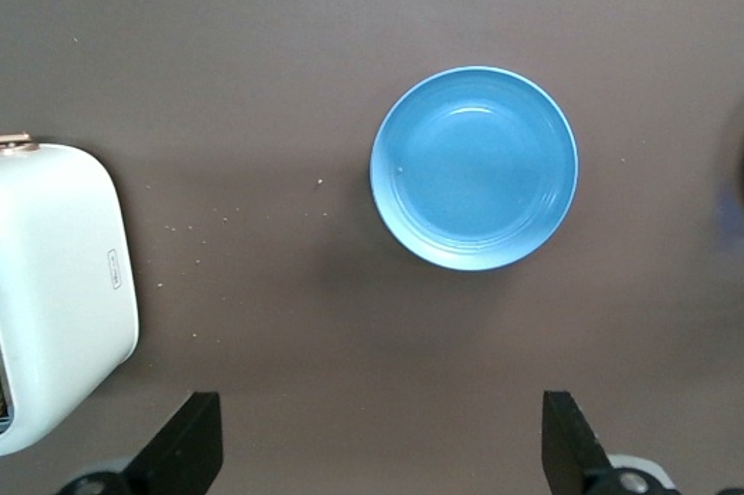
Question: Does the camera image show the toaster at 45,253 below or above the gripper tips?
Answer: above

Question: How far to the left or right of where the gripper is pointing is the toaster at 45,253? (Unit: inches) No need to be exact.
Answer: left by 11

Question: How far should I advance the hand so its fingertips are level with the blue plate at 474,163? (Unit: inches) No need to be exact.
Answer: 15

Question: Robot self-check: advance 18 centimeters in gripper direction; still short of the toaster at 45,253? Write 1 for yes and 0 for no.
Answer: 1

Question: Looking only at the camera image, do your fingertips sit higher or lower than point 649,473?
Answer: higher

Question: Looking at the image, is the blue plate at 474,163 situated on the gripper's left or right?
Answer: right

